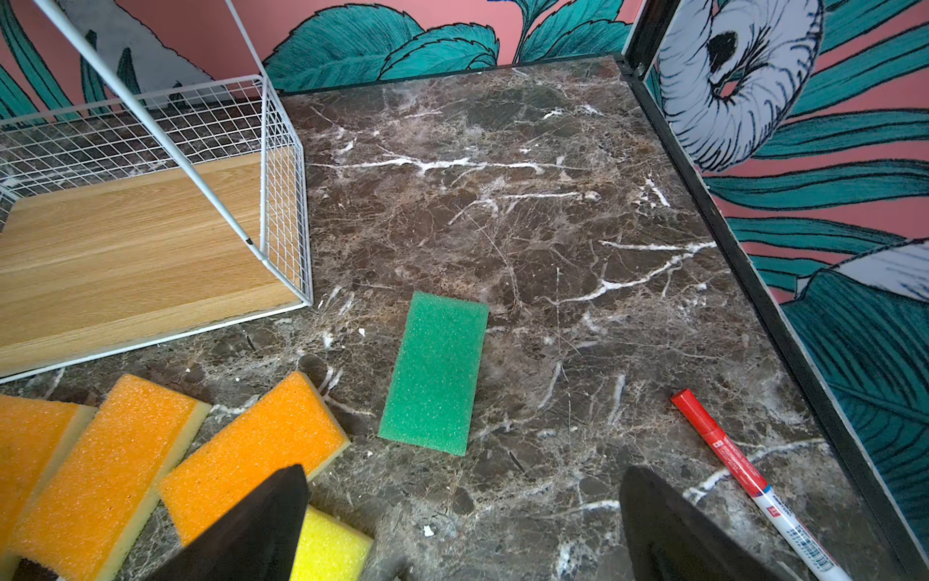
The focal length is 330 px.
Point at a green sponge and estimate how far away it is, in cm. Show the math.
Pixel: (434, 372)
Opposite edges: (395, 362), (477, 381)
Span in pixels = √((477 − 395)² + (381 − 362)²) = 84 px
Actual span ≈ 6.8 cm
Distance from the camera = focal length × actual span / span in pixels = 330 × 6.8 / 84 = 26.7 cm
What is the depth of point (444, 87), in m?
0.429
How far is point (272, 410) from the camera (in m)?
0.254
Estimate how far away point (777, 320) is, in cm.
34.1
